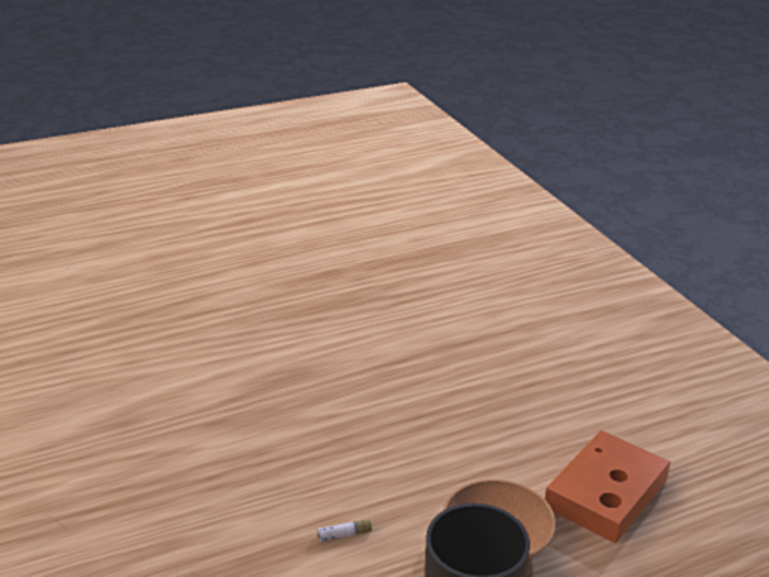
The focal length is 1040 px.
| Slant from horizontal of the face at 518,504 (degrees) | 49 degrees |
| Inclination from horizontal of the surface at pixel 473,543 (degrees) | 90 degrees |
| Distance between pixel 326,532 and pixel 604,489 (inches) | 9 inches |
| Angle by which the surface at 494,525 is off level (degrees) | 90 degrees |
